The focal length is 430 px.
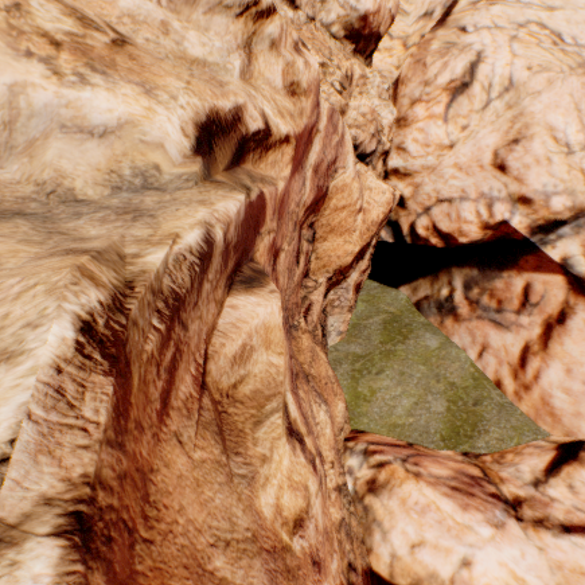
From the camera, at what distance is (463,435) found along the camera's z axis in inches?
481

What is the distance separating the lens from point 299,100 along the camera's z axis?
24.6ft

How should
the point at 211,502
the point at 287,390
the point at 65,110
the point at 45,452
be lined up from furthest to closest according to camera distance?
the point at 287,390 > the point at 65,110 > the point at 211,502 > the point at 45,452

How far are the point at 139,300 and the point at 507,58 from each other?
1490 cm

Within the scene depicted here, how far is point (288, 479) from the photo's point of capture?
4573 mm

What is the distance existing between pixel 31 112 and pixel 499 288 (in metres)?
13.4

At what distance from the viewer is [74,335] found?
1950mm

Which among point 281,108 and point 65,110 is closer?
point 65,110

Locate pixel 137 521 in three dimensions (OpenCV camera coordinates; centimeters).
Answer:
(-83, 123, 219)

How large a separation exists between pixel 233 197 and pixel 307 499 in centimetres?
353

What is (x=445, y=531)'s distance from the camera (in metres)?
8.45

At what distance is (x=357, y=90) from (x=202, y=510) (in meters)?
14.1

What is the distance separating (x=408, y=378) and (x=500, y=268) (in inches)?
182

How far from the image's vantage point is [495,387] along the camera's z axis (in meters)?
13.5

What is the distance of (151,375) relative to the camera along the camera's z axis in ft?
8.70

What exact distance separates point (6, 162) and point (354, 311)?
46.5ft

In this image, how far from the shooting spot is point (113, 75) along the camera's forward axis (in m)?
4.61

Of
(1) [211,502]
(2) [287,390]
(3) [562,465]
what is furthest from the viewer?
(3) [562,465]

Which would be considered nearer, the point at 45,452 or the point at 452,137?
the point at 45,452

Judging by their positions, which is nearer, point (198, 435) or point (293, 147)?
point (198, 435)

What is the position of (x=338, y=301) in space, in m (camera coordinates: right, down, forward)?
(1.60, 0.43, 14.97)

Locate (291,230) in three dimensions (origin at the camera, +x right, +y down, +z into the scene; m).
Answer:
(-0.02, -1.21, 9.13)

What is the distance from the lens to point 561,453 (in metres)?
10.8
